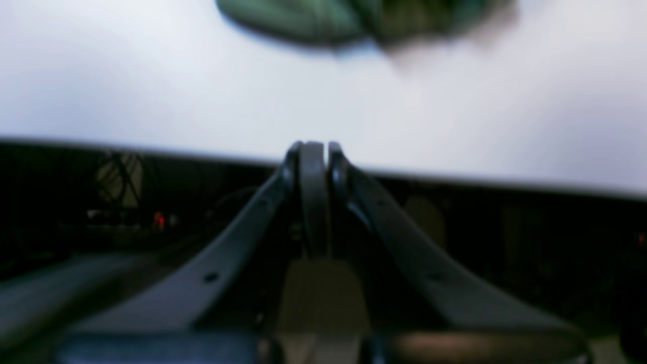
1. Could you tell me how far apart pixel x=508, y=172 and pixel x=248, y=135 really are (m)?
The direct distance between pixel x=508, y=172 and pixel x=248, y=135 works out to 0.169 m.
2. Range to pixel x=163, y=37 (m)?
The depth of pixel x=163, y=37 is 0.158 m.
3. How far are pixel x=378, y=126 and pixel x=283, y=17 from each other (m)?
The segment joining pixel x=378, y=126 and pixel x=283, y=17 has a length of 0.085 m.
4. Pixel x=394, y=34 is how far from pixel x=163, y=37 (m)?
The actual distance between pixel x=163, y=37 and pixel x=394, y=34 is close to 0.137 m.
